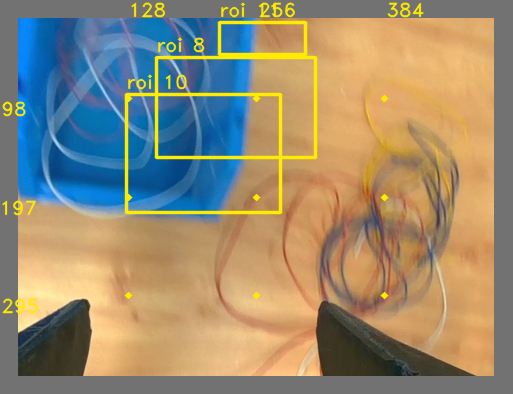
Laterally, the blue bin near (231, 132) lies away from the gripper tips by 1.7 centimeters right.
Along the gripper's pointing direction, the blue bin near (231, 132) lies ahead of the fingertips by 17.1 centimeters.
